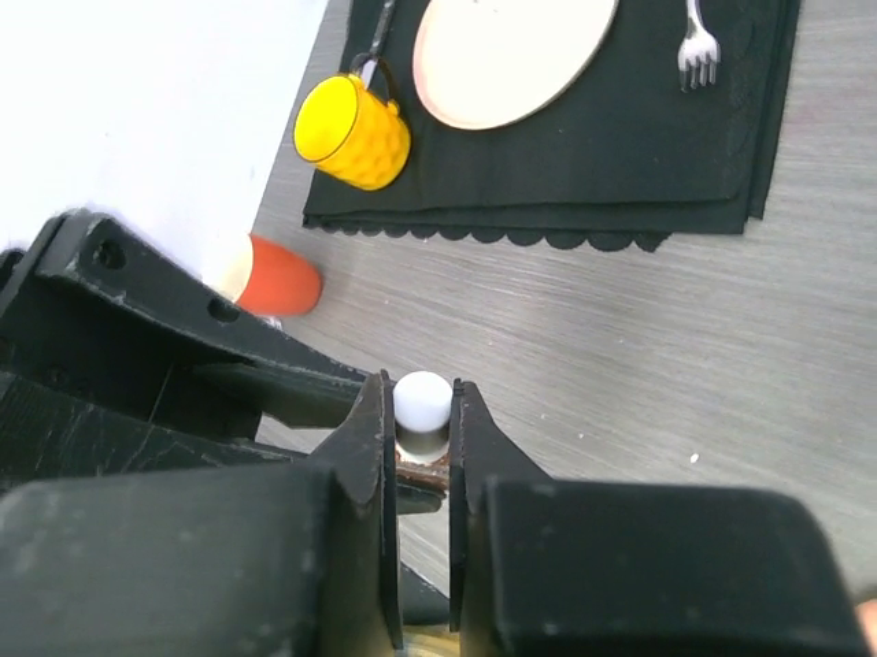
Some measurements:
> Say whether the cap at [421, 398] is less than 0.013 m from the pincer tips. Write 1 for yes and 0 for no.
0
